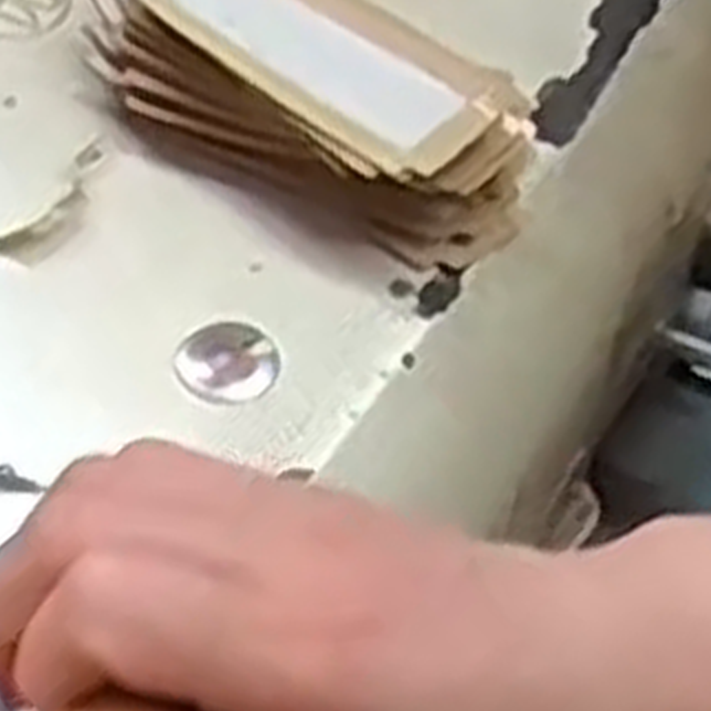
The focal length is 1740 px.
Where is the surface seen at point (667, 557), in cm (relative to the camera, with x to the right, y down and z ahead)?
(6.0, 3.9, 34.3)

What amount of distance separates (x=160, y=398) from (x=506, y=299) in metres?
0.093

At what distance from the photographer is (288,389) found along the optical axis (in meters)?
0.413

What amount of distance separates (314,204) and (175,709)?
0.178m

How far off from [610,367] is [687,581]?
0.175m

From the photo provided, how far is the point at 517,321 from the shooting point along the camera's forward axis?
1.470 feet

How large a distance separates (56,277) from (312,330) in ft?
0.215

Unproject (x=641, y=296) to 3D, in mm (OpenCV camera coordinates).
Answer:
(79, -16, 504)

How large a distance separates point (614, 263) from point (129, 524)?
8.32 inches

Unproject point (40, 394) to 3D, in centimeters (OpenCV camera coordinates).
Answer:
(-7.4, 0.9, 40.8)

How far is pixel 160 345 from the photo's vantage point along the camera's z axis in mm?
421

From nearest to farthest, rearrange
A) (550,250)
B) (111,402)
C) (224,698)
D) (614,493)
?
1. (224,698)
2. (111,402)
3. (550,250)
4. (614,493)

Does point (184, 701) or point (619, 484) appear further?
point (619, 484)

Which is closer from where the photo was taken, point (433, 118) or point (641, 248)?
point (433, 118)

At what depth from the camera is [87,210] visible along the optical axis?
1.455ft

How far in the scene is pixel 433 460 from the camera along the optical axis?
42.4cm

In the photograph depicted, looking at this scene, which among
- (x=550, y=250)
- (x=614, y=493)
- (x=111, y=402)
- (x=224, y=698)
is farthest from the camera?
(x=614, y=493)

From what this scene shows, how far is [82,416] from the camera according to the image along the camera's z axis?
40.4cm

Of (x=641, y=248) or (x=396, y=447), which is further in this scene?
(x=641, y=248)

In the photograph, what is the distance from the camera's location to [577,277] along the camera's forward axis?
464 millimetres

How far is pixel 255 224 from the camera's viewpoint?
0.443 metres

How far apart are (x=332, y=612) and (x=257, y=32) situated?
7.30 inches

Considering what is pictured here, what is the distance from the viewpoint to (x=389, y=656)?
0.304 meters
